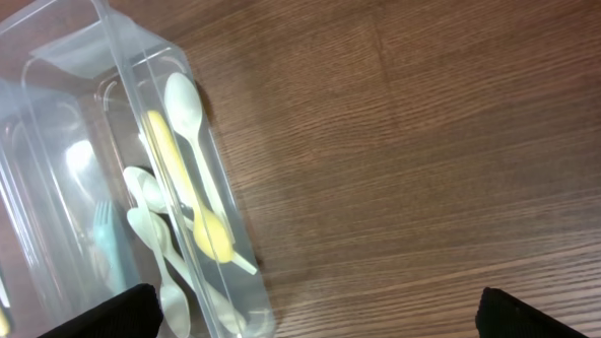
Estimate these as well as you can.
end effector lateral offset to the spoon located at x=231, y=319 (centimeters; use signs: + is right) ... -8.3
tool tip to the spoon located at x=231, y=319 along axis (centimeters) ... 15.9
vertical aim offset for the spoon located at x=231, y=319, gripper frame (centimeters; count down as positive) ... +18.0
